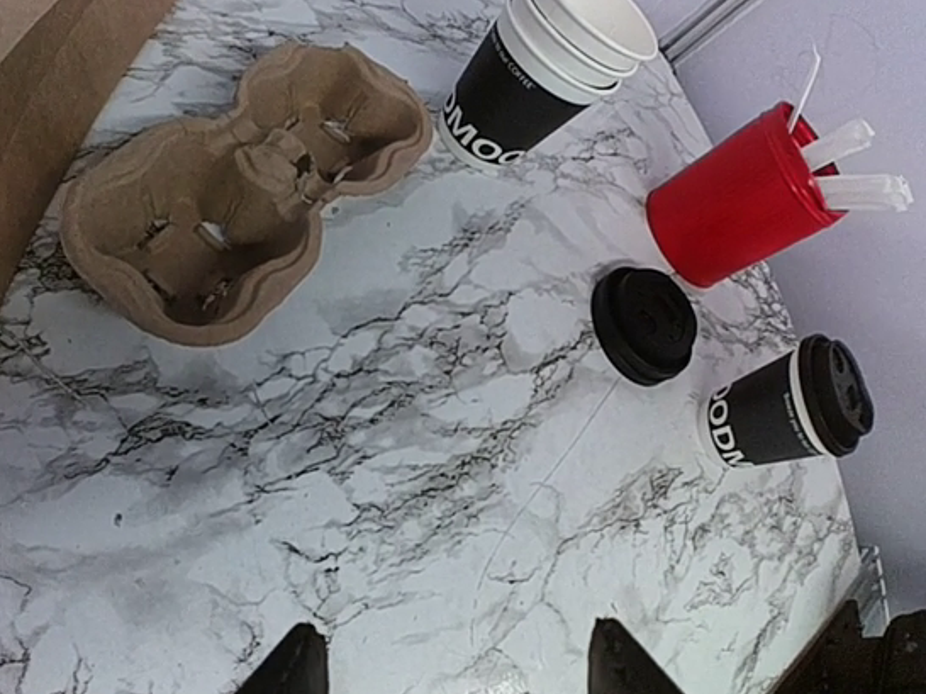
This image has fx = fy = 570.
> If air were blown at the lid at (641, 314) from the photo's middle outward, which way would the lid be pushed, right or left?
right
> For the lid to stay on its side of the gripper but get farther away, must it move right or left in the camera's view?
right
